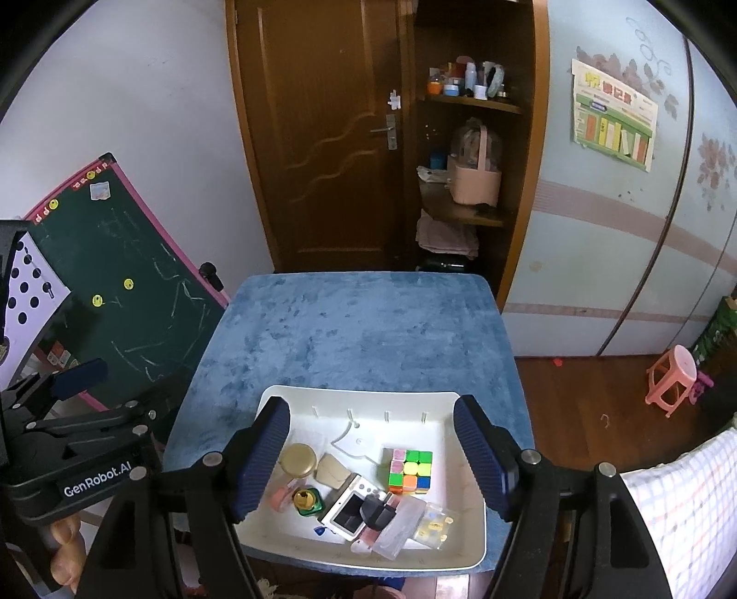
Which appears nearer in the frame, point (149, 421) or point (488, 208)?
point (149, 421)

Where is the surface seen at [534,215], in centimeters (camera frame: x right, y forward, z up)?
(52.2, 76.3, 35.5)

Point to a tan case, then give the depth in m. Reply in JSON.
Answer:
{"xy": [333, 470], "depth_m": 0.362}

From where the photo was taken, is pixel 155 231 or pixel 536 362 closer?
pixel 155 231

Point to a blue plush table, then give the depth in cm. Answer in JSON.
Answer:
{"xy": [359, 332], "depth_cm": 57.6}

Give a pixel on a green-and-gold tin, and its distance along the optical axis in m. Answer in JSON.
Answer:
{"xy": [305, 501], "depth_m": 0.315}

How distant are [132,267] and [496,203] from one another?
3.805 feet

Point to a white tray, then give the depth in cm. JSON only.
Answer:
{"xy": [465, 549], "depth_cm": 27.5}

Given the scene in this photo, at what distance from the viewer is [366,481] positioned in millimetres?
339

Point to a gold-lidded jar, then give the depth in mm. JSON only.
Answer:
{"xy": [298, 460], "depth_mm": 355}

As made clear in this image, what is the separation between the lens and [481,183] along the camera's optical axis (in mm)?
850

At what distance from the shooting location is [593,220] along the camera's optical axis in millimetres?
722

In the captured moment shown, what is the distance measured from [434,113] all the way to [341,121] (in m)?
0.445

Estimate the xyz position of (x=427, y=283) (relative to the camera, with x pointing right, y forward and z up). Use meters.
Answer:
(0.132, 0.674, 0.102)

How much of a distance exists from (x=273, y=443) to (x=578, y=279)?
1.204 metres

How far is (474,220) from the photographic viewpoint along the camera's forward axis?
34.38 inches

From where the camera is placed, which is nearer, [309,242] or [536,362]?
[536,362]

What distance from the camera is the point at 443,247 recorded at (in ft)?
3.767

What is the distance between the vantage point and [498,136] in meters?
0.736

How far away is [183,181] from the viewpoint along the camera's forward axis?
0.819 m

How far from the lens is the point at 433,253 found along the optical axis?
1196 mm

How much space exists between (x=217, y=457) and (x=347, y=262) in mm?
1704
